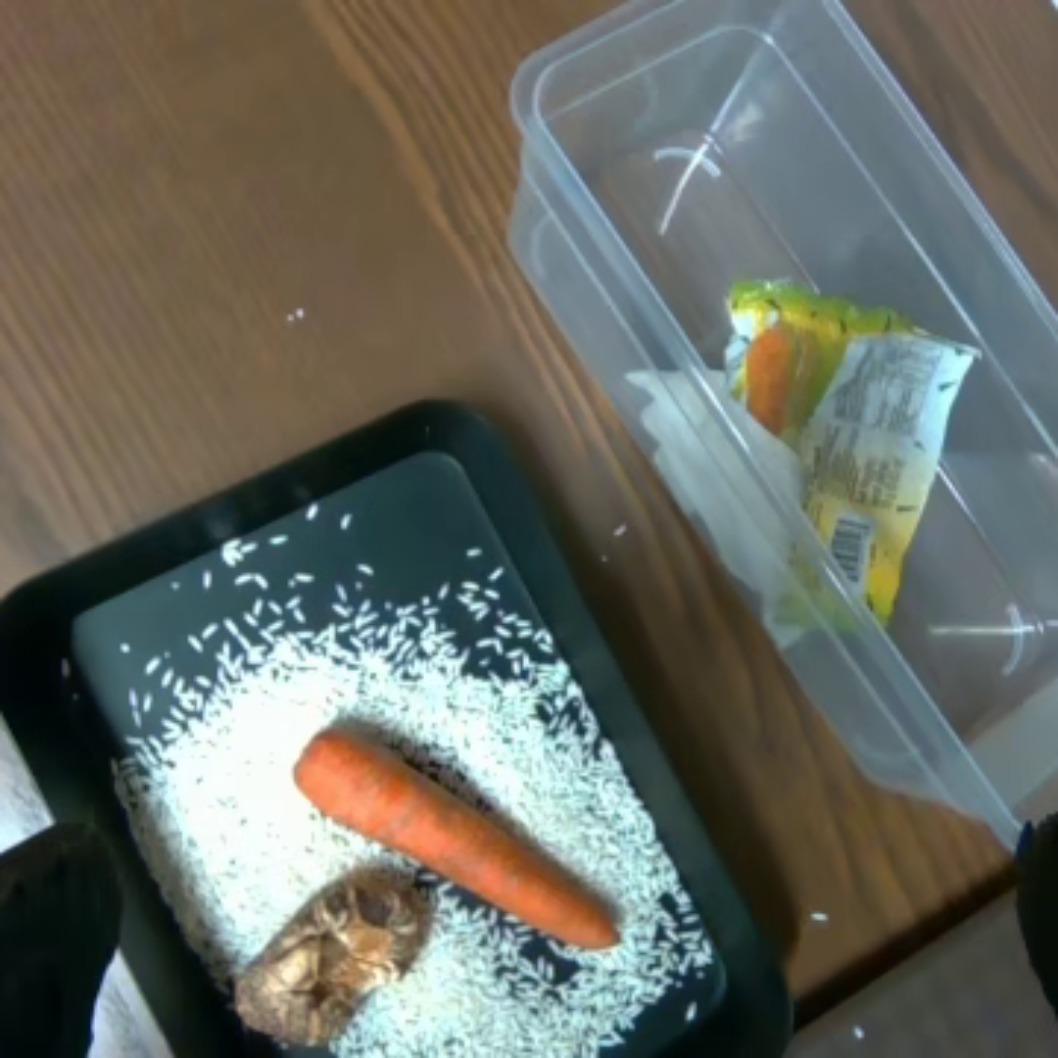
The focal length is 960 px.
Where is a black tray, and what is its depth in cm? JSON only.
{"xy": [57, 709], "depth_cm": 33.5}
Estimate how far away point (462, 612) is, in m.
0.376
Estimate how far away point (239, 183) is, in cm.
38.8
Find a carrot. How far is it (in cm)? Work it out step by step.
Location: (360, 780)
Opposite edges: (305, 755), (610, 919)
Size in pixels = √((610 − 305)² + (919 − 755)²) = 346 px
Actual size ≈ 12.9 cm
Depth = focal length × actual size ÷ size in pixels = 960 × 12.9 ÷ 346 = 35.8 cm
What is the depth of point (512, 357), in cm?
40.1
